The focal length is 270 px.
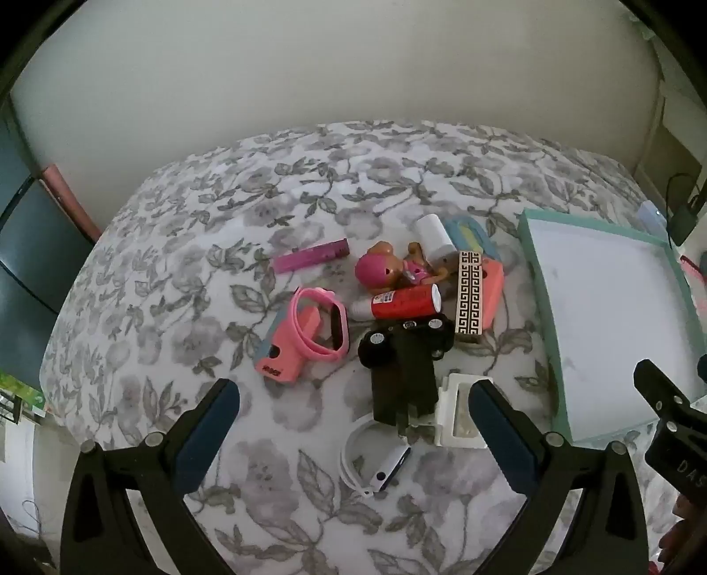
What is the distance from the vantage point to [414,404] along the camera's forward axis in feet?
0.50

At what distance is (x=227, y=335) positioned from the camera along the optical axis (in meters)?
0.25

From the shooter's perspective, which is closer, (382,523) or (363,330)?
(382,523)

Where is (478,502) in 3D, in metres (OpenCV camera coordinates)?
(0.092, 0.145, 0.144)

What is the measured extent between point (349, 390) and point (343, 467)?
0.202 ft

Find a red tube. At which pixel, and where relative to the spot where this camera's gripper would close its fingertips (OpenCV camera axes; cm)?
(404,302), offset (3.9, -3.6, 7.0)

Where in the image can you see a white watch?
[375, 463]

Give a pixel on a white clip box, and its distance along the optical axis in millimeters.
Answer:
[457,411], 162 millimeters

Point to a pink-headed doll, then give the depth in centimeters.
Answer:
[389, 265], 22.3 centimeters

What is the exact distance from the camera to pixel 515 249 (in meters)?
0.25

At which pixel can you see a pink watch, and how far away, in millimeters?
(317, 324), 226 millimeters

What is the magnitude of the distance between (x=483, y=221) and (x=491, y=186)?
7.3cm

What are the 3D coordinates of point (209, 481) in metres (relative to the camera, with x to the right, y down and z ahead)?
(-0.126, 0.156, 0.177)

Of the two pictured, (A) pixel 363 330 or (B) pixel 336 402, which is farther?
(A) pixel 363 330

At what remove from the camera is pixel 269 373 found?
20.3 cm

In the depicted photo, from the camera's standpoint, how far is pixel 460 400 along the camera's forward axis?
16.6cm

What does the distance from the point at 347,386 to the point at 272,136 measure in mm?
539

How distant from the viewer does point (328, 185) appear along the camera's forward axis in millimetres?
345

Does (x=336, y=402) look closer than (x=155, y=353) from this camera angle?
Yes

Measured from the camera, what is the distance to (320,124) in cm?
47.1

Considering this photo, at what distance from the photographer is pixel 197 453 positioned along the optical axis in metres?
0.07

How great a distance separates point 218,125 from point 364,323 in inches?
25.06

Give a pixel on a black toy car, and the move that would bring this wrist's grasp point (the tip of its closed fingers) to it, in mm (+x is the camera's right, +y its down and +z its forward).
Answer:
(404, 339), offset (36, -11, 51)
